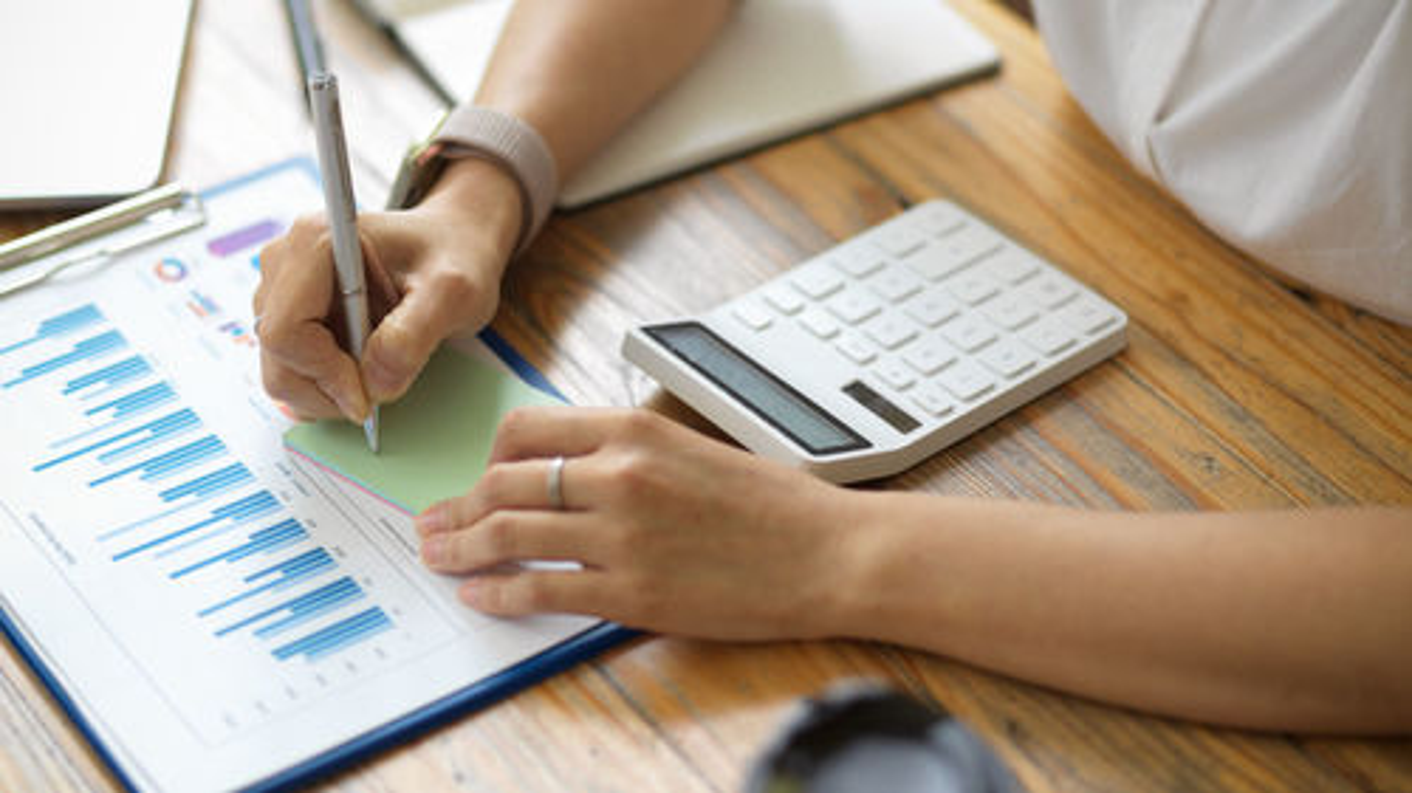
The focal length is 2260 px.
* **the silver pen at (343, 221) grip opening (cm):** 1.0
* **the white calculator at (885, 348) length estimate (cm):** 16.5
